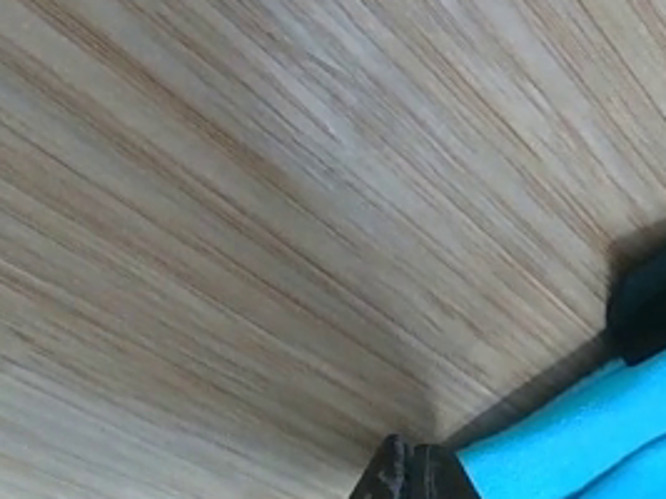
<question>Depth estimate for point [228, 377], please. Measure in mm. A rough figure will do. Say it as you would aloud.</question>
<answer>One hundred thirty millimetres</answer>
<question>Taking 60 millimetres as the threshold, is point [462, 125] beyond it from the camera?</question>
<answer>Yes</answer>
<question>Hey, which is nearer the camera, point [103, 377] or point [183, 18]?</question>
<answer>Point [183, 18]</answer>
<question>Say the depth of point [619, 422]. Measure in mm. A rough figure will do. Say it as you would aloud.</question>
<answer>One hundred fifty-one millimetres</answer>
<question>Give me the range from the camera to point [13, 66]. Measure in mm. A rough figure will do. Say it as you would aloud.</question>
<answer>One hundred millimetres</answer>
